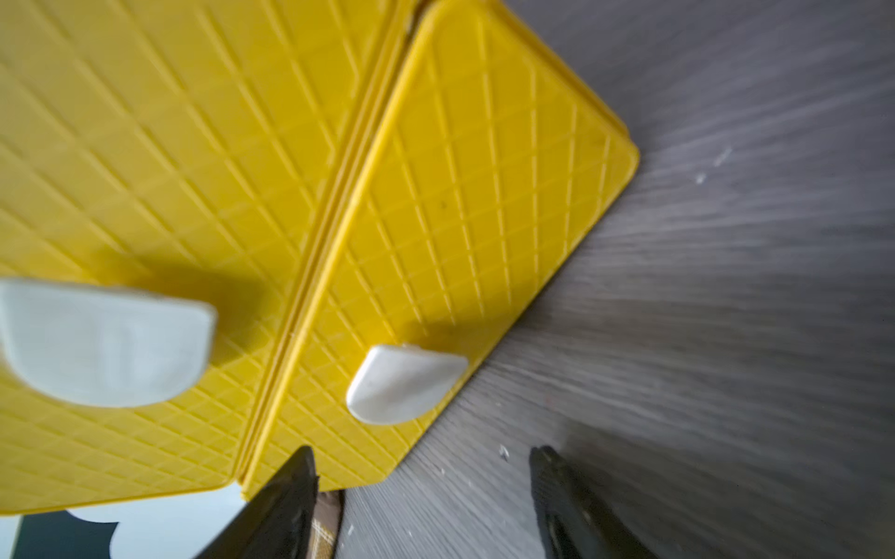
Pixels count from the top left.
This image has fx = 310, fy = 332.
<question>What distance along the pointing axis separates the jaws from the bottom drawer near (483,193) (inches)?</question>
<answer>0.6 in.</answer>
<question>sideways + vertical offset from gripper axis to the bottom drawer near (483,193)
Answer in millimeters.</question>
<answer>Right 12 mm, then up 72 mm.</answer>
